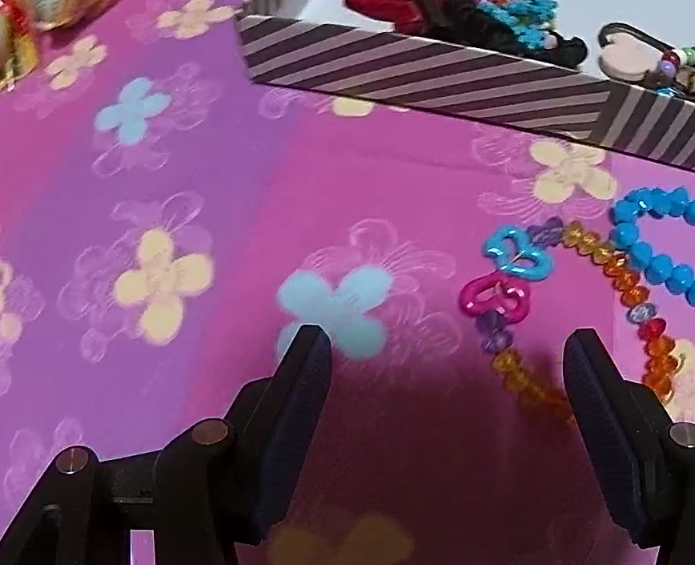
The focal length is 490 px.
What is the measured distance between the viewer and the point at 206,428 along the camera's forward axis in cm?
8.6

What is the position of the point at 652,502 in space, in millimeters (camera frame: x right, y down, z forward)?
(46, 37, 62)

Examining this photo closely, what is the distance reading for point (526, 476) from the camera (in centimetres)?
12.8

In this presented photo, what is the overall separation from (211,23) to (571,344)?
0.227 meters

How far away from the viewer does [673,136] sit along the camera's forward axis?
15.2 centimetres

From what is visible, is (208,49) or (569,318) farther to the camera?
(208,49)

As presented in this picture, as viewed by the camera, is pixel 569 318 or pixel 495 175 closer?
pixel 569 318

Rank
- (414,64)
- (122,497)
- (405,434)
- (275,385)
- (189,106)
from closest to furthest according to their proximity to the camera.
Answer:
(122,497) < (275,385) < (405,434) < (414,64) < (189,106)

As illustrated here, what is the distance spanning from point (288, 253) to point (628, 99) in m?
0.131

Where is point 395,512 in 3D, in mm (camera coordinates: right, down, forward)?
(11, 65, 128)

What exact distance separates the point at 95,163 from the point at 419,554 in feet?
0.622

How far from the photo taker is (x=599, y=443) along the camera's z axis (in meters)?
0.084

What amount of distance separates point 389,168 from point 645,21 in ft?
0.594

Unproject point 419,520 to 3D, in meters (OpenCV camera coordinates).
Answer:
(0.017, 0.067, 0.126)

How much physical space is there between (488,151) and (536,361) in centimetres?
8.3

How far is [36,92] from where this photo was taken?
218 mm

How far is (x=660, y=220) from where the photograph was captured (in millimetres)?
158

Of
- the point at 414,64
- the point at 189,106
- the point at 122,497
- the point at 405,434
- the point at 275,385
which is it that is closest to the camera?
the point at 122,497

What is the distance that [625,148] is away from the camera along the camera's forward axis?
0.554 ft

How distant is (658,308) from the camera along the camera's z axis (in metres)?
0.137

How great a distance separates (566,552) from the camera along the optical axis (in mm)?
117

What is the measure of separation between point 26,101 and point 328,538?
0.825ft

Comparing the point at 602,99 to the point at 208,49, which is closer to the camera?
the point at 602,99
